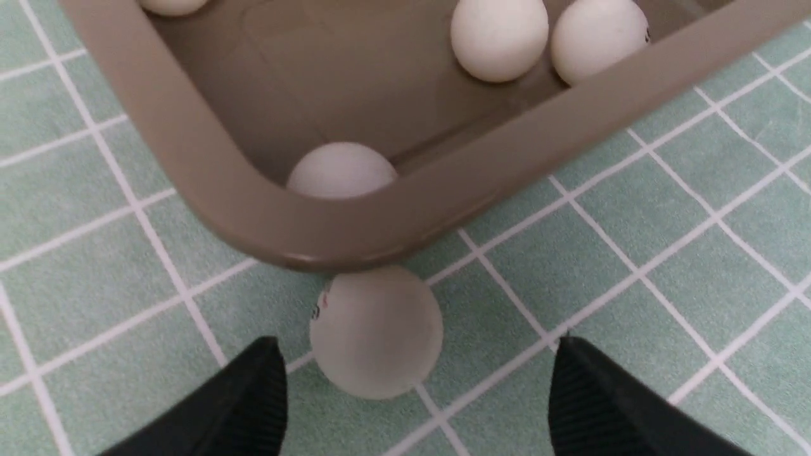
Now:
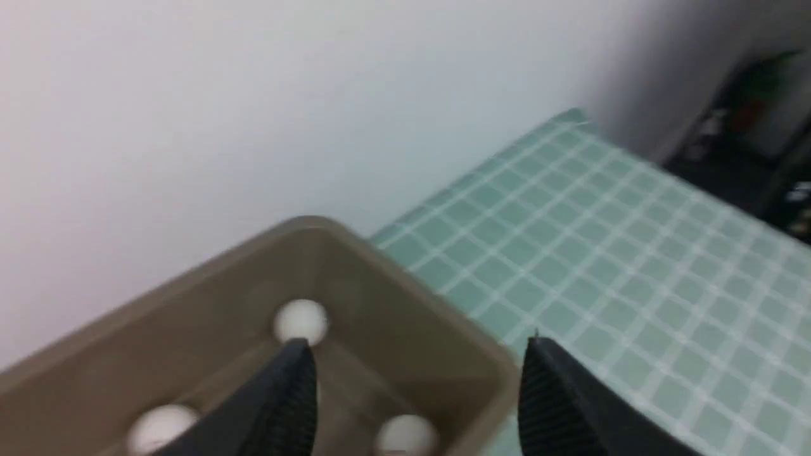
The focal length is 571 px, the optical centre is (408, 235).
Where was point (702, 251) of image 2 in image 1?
out of view
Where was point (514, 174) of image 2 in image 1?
out of view
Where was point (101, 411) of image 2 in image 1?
out of view
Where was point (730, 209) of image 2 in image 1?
out of view
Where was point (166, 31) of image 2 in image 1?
out of view
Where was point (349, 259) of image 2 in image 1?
out of view
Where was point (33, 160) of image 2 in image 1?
out of view
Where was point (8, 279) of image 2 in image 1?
out of view
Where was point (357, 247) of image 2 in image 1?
out of view
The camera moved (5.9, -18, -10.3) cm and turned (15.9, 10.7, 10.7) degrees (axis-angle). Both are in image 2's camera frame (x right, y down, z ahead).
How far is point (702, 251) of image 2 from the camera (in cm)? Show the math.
In image 1: out of view, so can't triangulate
Depth ≈ 66.2 cm
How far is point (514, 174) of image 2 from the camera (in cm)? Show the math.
In image 1: out of view, so can't triangulate
Depth ≈ 71.1 cm
